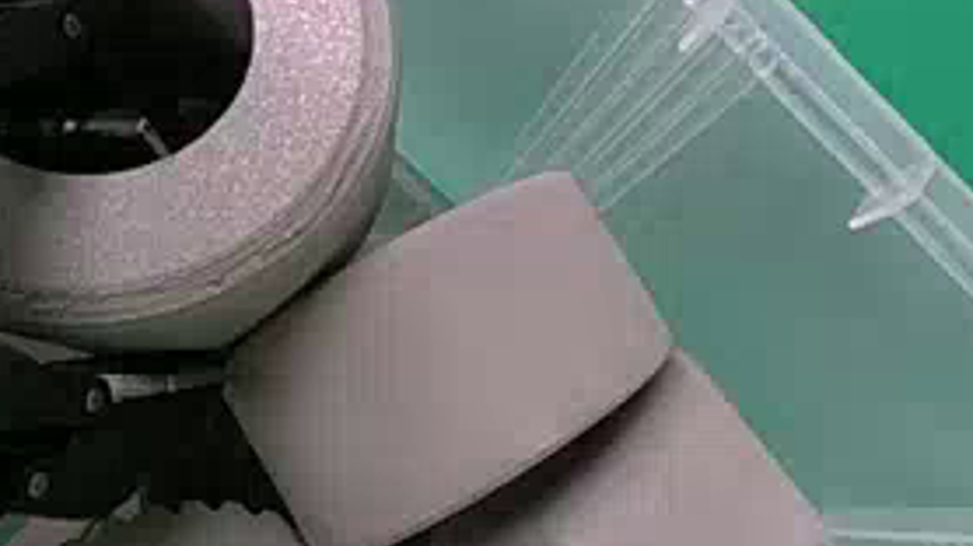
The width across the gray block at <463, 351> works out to 5.0 cm.
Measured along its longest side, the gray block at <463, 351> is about 8.6 cm.
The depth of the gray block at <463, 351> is 14.5 cm.
